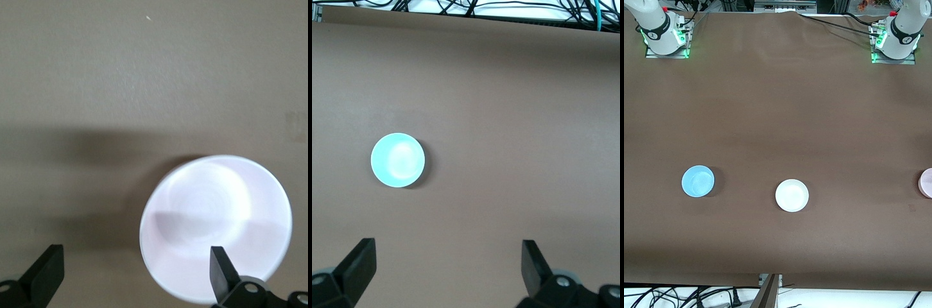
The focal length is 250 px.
[INFO] sideways offset of the pink bowl located at (215,228) from fingertips: 62 mm to the right.
[INFO] the pink bowl located at (215,228) approach depth from fingertips: 43 mm.
